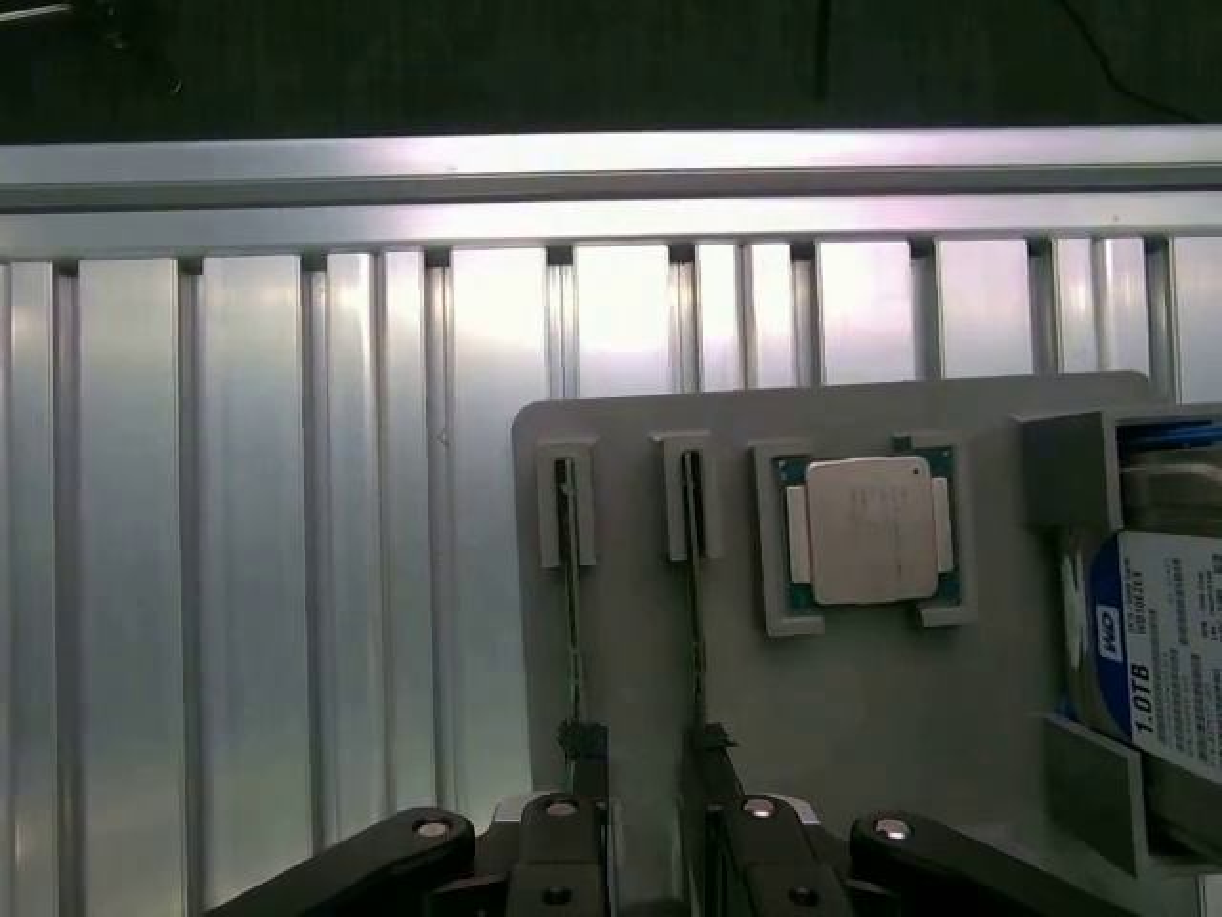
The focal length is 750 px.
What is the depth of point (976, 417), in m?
0.239
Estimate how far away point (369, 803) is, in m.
0.239
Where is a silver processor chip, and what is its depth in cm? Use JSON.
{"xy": [867, 505], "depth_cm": 22.2}
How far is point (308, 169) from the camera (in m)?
0.245
